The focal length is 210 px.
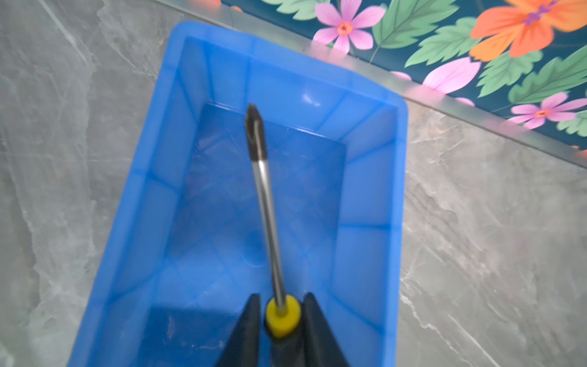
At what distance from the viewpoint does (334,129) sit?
0.553 ft

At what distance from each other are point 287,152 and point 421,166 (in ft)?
0.454

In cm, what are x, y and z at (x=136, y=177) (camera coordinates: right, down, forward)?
(-7.0, -0.2, 9.2)

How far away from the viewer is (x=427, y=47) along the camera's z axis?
0.214 m

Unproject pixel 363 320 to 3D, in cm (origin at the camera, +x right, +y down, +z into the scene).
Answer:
(3.8, 7.0, 11.8)

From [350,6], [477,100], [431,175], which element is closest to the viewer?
[350,6]

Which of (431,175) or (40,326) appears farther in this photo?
(431,175)

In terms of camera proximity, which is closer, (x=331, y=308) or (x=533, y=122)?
(x=331, y=308)

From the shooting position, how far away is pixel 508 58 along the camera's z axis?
0.706ft

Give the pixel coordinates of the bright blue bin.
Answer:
(286, 57)

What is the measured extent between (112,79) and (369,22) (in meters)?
0.218

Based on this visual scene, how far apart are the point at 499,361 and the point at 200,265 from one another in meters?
0.269

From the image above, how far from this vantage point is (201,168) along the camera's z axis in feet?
0.481

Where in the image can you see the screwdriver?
[268,215]

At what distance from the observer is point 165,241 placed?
0.131 m

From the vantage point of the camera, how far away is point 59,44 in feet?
0.478

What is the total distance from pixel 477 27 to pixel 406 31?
0.193 feet

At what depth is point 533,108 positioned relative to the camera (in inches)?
10.00

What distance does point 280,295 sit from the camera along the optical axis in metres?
0.078
